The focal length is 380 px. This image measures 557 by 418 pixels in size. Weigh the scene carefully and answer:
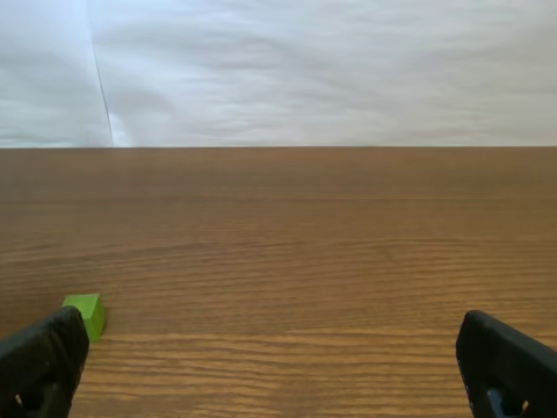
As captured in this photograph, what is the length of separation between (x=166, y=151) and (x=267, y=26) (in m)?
0.243

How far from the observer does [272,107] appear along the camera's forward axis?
0.600 metres

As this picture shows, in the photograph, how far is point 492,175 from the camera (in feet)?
1.827

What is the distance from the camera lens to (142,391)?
0.261 meters

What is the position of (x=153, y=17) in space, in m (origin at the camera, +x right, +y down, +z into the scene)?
(-0.173, -0.265, 0.524)

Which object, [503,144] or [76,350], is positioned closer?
[76,350]

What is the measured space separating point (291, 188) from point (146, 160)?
9.12 inches

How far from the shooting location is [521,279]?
37.3 centimetres

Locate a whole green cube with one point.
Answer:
(86, 316)

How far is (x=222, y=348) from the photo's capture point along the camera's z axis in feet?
0.965

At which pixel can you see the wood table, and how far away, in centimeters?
[366,232], 43.1 centimeters

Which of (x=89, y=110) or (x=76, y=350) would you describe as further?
(x=89, y=110)

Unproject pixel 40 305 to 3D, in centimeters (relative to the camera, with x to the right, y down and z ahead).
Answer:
(-21.0, 8.5, 32.7)

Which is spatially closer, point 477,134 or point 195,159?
point 195,159

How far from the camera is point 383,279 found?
0.367m

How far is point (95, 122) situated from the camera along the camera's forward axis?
1.956 feet

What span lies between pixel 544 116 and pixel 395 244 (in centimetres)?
42.7

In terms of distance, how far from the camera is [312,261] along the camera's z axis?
1.265 ft

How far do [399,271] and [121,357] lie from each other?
262 mm
